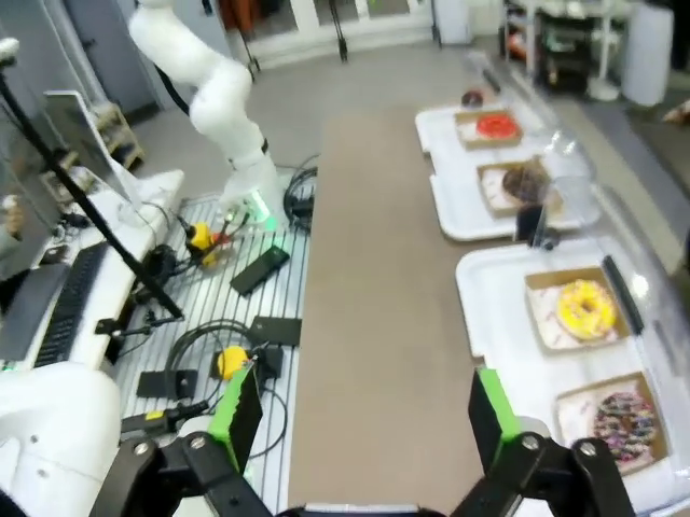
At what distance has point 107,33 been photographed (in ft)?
10.192

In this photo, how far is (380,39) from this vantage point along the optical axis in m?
3.722

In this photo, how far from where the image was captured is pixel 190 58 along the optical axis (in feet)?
2.290

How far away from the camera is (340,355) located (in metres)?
0.568

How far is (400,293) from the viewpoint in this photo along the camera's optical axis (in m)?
0.619

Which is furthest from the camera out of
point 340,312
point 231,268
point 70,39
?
point 70,39

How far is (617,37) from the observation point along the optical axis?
2.240 meters

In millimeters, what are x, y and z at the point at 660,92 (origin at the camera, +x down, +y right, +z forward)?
(-1358, 2423, 2065)

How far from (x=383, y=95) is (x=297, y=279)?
97.74 inches

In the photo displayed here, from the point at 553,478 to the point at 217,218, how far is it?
1074 millimetres

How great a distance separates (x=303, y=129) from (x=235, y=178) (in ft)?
6.456

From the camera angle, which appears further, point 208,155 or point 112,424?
point 208,155

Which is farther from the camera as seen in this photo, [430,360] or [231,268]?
[231,268]

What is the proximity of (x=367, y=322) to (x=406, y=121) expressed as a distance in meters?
0.605

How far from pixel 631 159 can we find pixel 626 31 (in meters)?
1.281

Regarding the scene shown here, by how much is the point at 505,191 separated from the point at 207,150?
110.90 inches

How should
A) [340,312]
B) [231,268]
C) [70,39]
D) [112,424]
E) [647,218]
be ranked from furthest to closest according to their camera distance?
[70,39]
[647,218]
[231,268]
[340,312]
[112,424]

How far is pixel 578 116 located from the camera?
7.661 feet

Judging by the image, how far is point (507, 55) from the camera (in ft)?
9.993

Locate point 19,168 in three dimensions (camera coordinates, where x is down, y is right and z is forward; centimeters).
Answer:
(-70.0, -228.3, 198.5)

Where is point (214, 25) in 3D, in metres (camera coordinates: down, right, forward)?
(-2.447, -1.324, 3.244)

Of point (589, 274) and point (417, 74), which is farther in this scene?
point (417, 74)

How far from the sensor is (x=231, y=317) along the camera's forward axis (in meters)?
0.843
